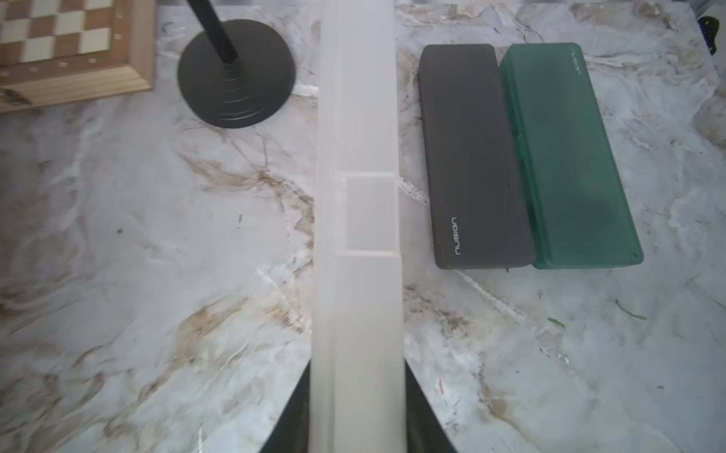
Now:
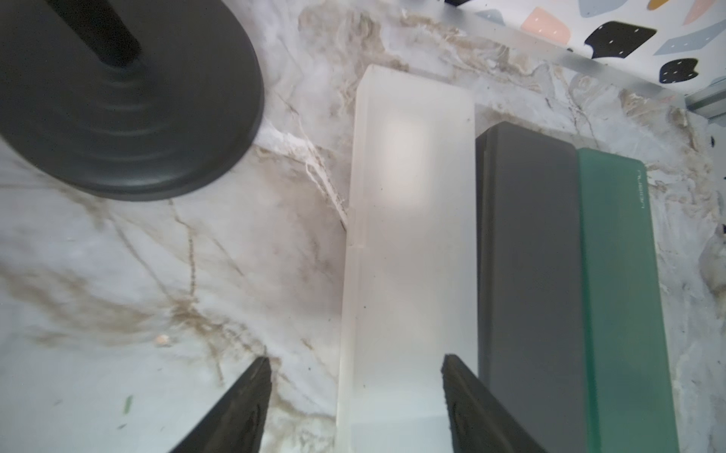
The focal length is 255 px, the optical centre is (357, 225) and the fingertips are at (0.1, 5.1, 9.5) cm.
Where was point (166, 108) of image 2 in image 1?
[249, 78]
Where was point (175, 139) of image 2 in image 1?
[253, 92]
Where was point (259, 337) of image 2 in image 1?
[301, 187]
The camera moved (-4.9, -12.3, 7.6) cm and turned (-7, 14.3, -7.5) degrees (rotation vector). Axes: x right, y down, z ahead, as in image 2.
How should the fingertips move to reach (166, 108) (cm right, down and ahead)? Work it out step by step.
In image 1: (249, 78)
Lens distortion: small, but non-square pixels can throw off triangulation
Depth by eye ≈ 11.9 cm
Right of the camera ≈ -8.9 cm
Down from the camera ≈ -5.1 cm
Offset = (right, down, depth) − fingertips = (-8.9, -5.1, 11.9) − (0.1, 5.1, 9.5) = (-9.0, -10.2, 2.4) cm
Between the fingers? no
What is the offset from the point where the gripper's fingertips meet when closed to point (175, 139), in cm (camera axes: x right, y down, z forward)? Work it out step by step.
In image 1: (253, 92)
Lens distortion: small, but non-square pixels can throw off triangulation
Depth by eye ≈ 12.0 cm
Right of the camera ≈ -8.6 cm
Down from the camera ≈ -3.8 cm
Offset = (right, down, depth) − fingertips = (-8.6, -3.8, 12.0) − (0.1, 5.1, 9.5) = (-8.7, -8.9, 2.5) cm
Between the fingers? no
